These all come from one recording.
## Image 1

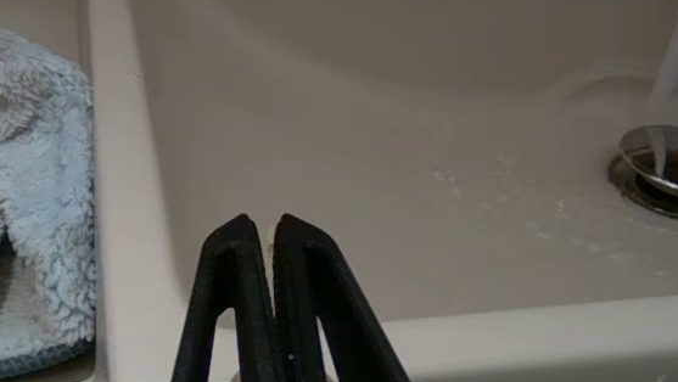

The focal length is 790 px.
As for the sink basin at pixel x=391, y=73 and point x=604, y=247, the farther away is the sink basin at pixel x=391, y=73.
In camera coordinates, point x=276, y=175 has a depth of 0.361 m.
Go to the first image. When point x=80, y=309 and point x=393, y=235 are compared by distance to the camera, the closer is point x=80, y=309.
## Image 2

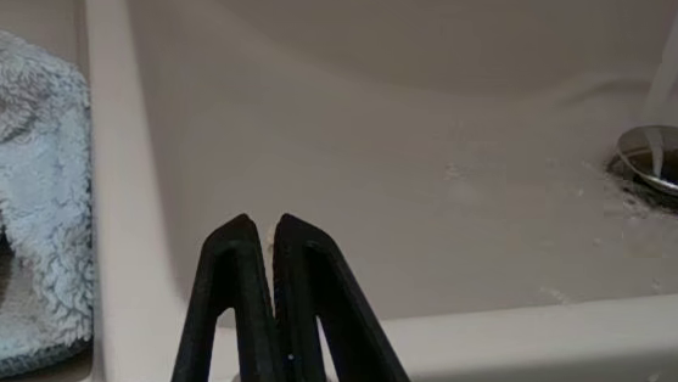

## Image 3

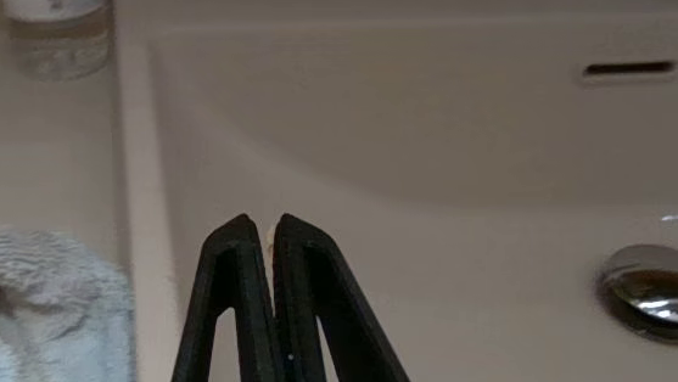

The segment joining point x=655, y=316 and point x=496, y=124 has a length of 0.141 m.
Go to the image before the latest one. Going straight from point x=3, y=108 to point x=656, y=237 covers 0.306 m.
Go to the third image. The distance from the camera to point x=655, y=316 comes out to 0.454 m.
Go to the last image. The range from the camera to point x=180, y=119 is 0.431 m.
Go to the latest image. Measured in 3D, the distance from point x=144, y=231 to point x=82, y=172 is 0.148 m.
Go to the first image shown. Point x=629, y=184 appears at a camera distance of 0.436 m.
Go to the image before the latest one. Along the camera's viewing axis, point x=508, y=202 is 0.404 m out.
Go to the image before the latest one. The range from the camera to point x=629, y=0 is 0.500 m.
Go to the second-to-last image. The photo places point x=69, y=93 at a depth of 0.217 m.
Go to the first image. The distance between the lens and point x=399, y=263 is 0.338 m.
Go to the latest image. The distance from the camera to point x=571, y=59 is 0.508 m.
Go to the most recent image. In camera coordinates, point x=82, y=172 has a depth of 0.411 m.
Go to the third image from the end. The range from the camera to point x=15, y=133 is 0.207 m.
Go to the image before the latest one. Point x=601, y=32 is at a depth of 0.499 m.
